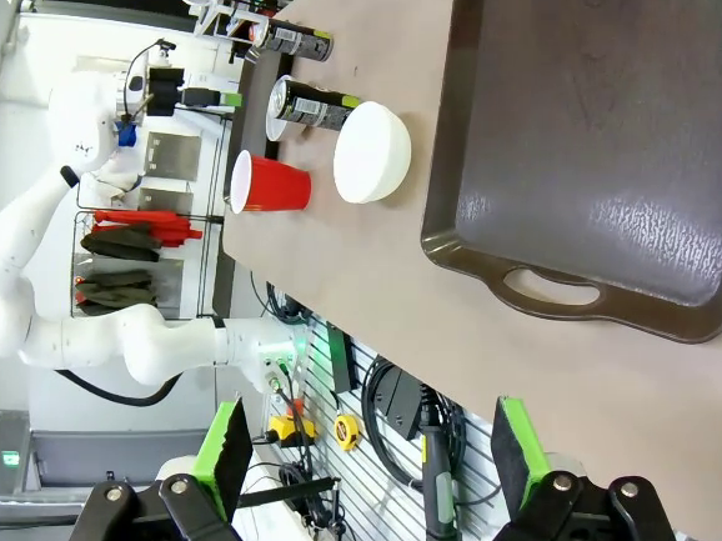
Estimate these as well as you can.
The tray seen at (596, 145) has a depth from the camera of 11.4 inches.
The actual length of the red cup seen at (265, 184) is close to 5.0 inches.
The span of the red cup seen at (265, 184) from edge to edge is 3.0 inches.
